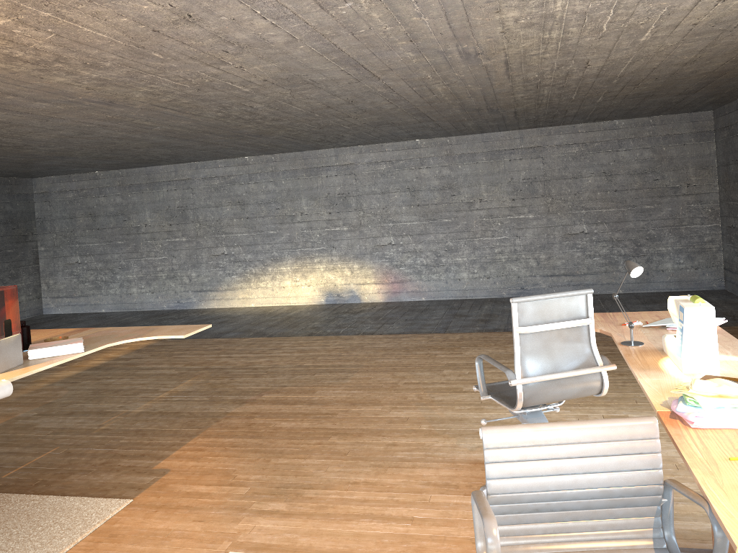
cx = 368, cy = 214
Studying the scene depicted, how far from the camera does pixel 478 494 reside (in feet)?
5.64

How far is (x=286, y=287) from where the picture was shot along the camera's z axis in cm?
1088

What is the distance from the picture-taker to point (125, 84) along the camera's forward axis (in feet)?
15.2

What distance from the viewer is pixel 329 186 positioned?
10634 mm

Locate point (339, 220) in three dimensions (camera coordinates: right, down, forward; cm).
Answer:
(-49, 10, 1061)

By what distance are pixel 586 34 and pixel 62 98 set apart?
390cm

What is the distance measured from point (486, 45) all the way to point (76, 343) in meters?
3.23

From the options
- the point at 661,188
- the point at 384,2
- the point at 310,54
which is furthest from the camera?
the point at 661,188

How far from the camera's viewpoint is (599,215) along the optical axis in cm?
960

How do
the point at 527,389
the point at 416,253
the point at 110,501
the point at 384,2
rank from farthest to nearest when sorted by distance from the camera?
the point at 416,253, the point at 110,501, the point at 384,2, the point at 527,389

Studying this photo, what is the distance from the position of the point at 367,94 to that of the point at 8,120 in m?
3.26

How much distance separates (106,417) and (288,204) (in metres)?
6.14

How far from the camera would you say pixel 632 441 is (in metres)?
1.73

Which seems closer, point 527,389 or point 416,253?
point 527,389

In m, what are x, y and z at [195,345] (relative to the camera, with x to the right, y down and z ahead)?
(-2.06, 1.56, 7.56)

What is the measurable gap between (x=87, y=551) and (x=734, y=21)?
15.6 ft

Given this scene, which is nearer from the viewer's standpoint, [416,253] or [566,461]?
[566,461]

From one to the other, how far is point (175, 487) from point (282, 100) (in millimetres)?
3381

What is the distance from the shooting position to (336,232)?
1063 centimetres

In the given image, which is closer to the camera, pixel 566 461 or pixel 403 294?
pixel 566 461

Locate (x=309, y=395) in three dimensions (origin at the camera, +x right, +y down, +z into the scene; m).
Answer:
(-0.48, 1.47, 5.17)

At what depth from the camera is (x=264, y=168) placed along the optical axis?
35.8 ft

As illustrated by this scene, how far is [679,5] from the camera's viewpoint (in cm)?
365
